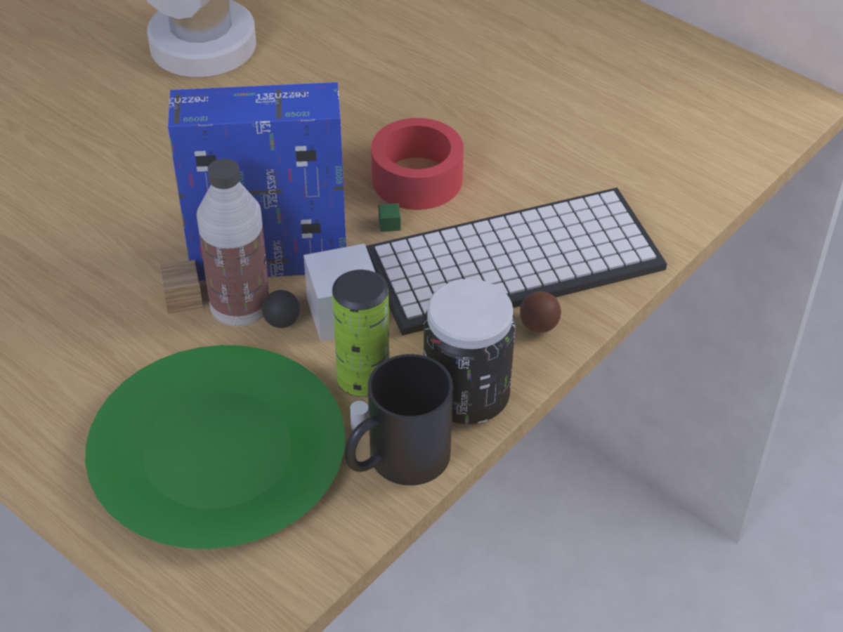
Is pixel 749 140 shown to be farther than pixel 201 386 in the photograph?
Yes

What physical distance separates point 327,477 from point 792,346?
38.24 inches

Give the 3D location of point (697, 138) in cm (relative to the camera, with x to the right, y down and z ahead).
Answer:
(32.9, -21.1, 171.2)

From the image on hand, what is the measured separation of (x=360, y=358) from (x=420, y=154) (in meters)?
0.38

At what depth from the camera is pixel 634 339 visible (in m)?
2.32

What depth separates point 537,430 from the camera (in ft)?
8.57

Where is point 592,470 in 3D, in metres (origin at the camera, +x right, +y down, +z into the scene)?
(0.303, 0.274, 2.550)

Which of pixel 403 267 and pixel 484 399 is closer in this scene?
pixel 484 399

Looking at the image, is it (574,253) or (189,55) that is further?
(189,55)

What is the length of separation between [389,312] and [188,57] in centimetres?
47.1

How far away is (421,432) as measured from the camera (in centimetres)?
130.4

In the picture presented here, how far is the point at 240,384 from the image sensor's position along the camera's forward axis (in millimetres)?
1436

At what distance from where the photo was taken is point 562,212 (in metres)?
1.60

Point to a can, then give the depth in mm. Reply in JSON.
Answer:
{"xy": [360, 328], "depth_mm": 1356}

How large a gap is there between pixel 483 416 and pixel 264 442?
0.21 meters

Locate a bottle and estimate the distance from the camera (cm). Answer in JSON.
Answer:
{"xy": [232, 247], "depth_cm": 141.7}

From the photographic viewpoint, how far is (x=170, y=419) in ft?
4.62

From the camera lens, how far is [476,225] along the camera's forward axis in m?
1.58

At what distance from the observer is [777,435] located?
2607mm
